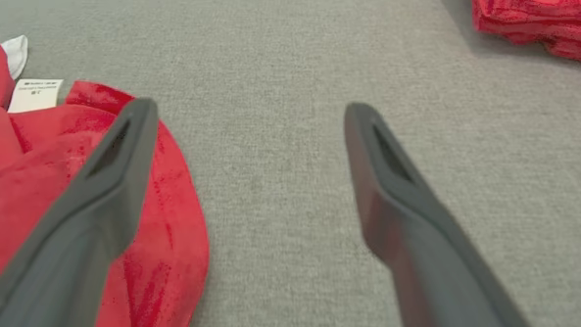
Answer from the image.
Question: Give me the depth of the point at column 573, row 198. Roughly is fine.
Answer: The depth of the point at column 573, row 198 is 22 cm.

Question: Report the depth value at the point at column 309, row 129. Roughly is fine.
Answer: The point at column 309, row 129 is at a depth of 26 cm.

Question: From where this photo was taken, how far away is the point at column 241, row 256? Roughly is fine.
Answer: The camera is separated from the point at column 241, row 256 by 21 cm.

Question: quick check: the point at column 321, row 167 or the point at column 471, row 301 closer to cam?
Answer: Between the point at column 321, row 167 and the point at column 471, row 301, the one closer to the camera is the point at column 471, row 301.

